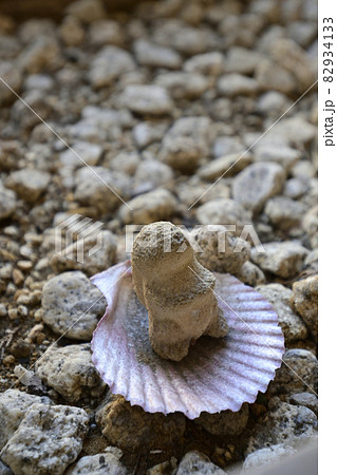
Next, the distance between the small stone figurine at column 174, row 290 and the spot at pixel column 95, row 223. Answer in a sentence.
The straight-line distance between the small stone figurine at column 174, row 290 and the spot at pixel column 95, row 223 is 158 millimeters.
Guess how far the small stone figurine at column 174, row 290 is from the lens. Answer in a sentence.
In camera coordinates, the small stone figurine at column 174, row 290 has a depth of 444 millimeters.
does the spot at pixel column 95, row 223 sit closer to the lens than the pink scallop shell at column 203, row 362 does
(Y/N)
N
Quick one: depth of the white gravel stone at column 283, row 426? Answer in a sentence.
The white gravel stone at column 283, row 426 sits 439 millimeters from the camera.
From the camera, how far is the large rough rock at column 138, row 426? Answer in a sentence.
The photo places the large rough rock at column 138, row 426 at a depth of 433 millimeters.
